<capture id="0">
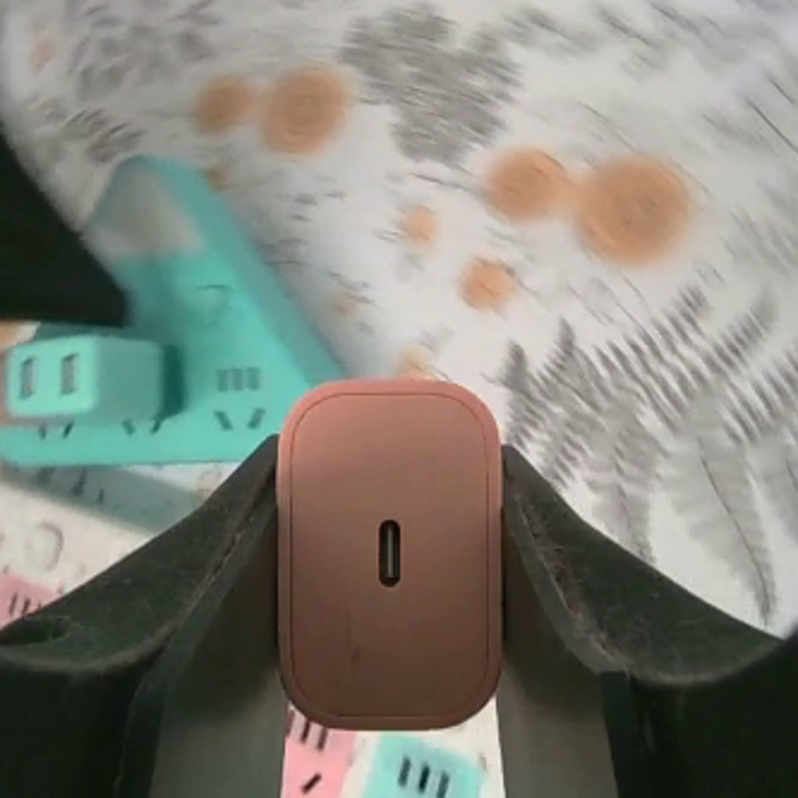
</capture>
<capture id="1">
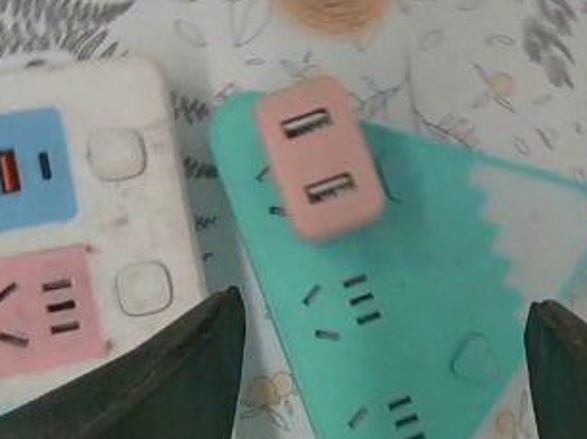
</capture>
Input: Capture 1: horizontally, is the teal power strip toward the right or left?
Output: Right
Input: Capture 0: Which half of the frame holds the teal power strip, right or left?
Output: Left
